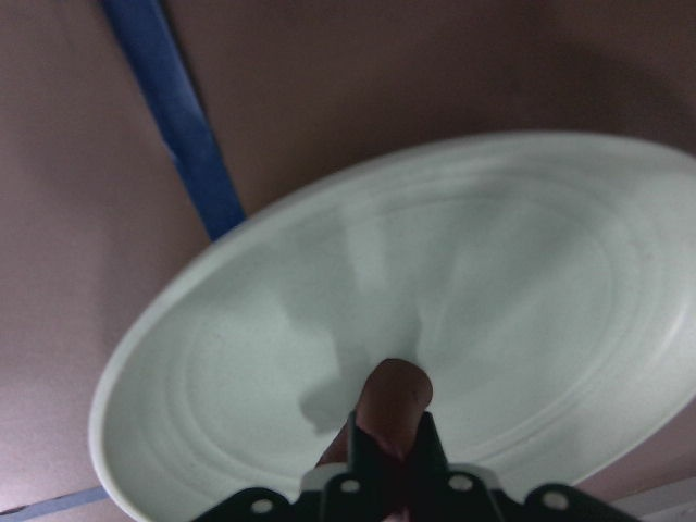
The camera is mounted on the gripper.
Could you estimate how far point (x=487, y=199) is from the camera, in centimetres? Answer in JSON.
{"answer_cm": 12.7}
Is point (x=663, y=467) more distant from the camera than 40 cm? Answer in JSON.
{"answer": false}
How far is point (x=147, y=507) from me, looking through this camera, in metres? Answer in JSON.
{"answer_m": 0.154}
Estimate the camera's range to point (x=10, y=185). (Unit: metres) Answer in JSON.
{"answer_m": 0.101}
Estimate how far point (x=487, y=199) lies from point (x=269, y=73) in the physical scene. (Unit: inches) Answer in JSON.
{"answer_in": 2.4}
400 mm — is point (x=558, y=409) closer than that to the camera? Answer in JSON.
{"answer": true}
